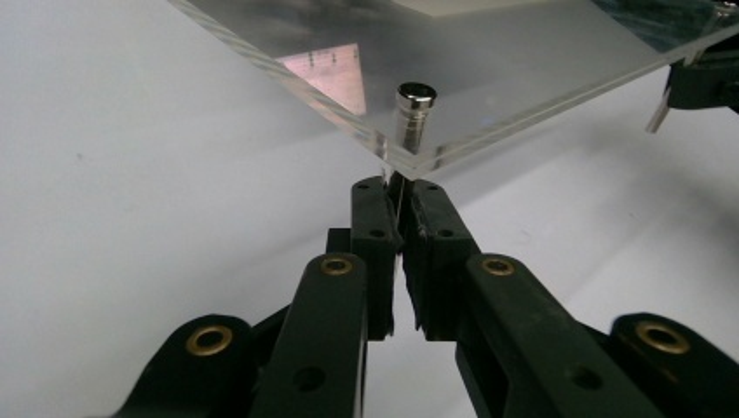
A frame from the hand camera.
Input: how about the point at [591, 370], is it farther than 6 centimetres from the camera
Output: nope
